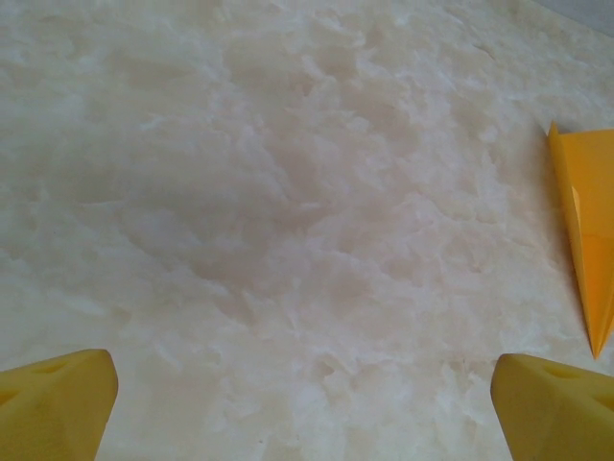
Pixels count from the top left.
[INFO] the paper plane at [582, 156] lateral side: Right
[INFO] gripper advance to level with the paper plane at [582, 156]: 251 mm
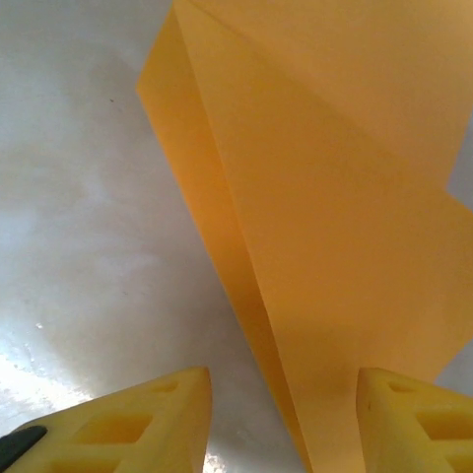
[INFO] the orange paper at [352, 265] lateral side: Right
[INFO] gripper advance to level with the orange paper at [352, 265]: 35 mm
